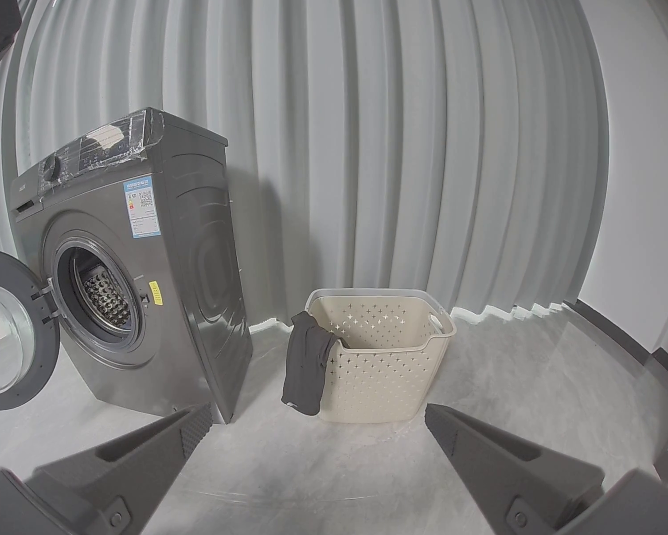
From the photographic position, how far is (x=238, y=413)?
24.76 inches

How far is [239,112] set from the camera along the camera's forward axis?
776 millimetres

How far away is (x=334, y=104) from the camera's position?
0.791 metres

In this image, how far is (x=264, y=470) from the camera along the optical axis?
1.510ft

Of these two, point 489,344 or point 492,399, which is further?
point 489,344

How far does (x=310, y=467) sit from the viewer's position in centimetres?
48.4

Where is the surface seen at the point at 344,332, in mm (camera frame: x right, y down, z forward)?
(39, 223, 780)

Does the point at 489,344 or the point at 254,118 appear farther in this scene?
the point at 489,344

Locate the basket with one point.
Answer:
[383,348]

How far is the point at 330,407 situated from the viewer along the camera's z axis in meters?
0.590

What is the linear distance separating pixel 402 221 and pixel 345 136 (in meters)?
0.435

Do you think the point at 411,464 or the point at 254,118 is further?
the point at 254,118

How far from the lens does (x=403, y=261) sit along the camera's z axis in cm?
107.0

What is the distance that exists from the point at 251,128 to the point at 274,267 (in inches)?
23.81

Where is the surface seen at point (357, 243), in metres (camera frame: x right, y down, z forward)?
(0.106, -0.109, 1.050)

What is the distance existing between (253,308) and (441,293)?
956mm

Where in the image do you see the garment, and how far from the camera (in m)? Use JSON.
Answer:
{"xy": [307, 362], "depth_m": 0.485}

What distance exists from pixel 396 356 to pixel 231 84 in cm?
109.3

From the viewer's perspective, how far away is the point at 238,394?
27.11 inches
